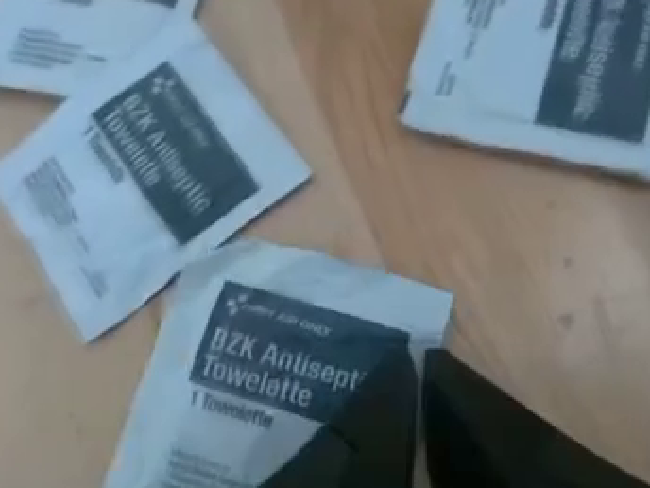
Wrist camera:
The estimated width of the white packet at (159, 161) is 5.7 cm.
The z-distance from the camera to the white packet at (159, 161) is 12.6 cm.
